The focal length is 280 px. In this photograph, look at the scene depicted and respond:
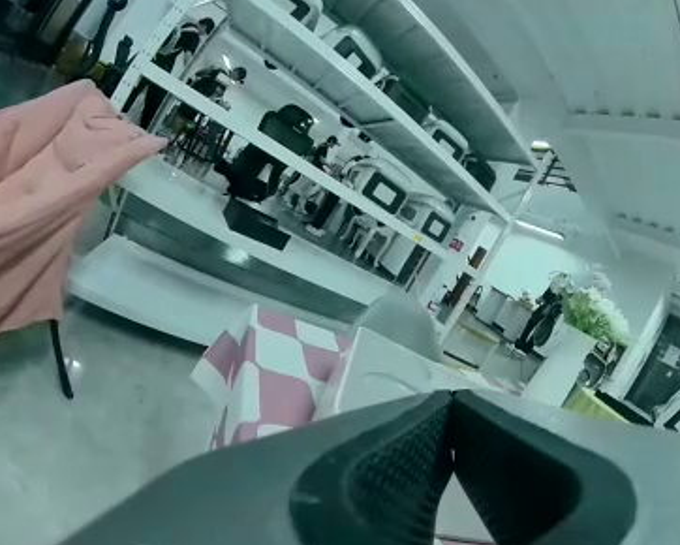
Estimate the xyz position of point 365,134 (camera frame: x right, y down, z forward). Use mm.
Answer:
(126, -911, 1787)

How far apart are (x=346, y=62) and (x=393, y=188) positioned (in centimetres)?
67.9

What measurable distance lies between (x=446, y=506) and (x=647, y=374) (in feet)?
20.34

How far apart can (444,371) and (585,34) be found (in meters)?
2.47

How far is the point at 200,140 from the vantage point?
419.8 cm

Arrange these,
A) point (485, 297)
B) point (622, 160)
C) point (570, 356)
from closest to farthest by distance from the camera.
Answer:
point (570, 356), point (622, 160), point (485, 297)

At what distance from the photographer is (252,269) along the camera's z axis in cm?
206.4

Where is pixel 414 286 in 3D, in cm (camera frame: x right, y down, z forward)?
(57.2, 11.6, 219.7)

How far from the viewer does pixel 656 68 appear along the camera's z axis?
825 millimetres

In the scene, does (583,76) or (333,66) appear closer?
(333,66)

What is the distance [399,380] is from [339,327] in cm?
192.7

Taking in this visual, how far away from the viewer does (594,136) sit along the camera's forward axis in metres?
1.68

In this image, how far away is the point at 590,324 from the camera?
17.94 inches

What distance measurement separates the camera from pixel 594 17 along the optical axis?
92.9 centimetres

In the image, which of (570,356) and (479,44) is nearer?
(570,356)

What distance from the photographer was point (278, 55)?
1.35 meters

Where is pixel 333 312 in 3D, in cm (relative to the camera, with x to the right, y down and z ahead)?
(-5.6, 31.2, 227.7)

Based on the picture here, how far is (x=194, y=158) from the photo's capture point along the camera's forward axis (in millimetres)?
4459

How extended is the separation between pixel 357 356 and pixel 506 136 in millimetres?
1724

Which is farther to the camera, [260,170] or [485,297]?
[485,297]

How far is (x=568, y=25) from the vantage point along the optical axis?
1.14m

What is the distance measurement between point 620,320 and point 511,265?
16.341 feet

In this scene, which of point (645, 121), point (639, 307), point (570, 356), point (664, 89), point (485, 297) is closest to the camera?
point (570, 356)
